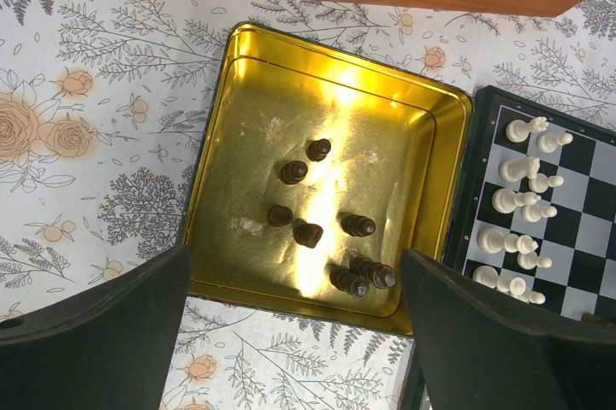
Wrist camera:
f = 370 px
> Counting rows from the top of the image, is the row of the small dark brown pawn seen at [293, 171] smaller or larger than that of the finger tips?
Smaller
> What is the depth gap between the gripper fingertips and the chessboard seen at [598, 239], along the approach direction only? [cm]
9.6 centimetres
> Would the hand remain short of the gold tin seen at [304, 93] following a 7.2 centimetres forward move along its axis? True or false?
True
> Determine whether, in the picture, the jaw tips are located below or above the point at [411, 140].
Below
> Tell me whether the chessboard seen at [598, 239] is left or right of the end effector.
Right
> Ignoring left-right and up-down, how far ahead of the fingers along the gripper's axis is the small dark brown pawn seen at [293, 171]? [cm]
10.5 centimetres
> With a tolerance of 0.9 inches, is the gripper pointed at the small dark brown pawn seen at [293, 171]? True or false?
False
